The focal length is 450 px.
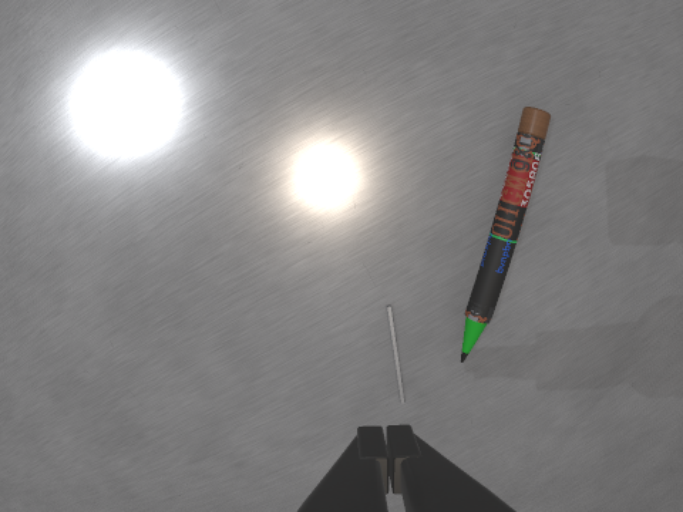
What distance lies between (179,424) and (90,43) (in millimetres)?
214

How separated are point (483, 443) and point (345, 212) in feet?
0.57

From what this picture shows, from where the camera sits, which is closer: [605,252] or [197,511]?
[605,252]

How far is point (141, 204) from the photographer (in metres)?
0.21

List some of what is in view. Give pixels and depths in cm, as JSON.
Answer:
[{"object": "marker", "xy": [505, 224], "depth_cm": 21.0}]

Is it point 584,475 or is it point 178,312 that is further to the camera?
point 584,475

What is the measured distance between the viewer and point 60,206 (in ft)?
0.67

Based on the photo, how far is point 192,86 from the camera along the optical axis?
194 mm

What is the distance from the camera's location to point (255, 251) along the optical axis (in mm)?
218

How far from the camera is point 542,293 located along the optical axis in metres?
0.24

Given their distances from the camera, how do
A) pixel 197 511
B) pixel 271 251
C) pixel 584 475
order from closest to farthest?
pixel 271 251 < pixel 197 511 < pixel 584 475

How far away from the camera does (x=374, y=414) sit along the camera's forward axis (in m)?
0.25

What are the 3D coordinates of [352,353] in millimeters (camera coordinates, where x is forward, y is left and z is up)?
(238, -6, -52)

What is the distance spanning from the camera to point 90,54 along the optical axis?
0.18 metres

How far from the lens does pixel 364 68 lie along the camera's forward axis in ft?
0.65

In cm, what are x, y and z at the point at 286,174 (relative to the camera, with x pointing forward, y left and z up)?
(20.9, 2.6, 3.8)

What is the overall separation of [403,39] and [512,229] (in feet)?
0.35

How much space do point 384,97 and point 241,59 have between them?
2.73 inches
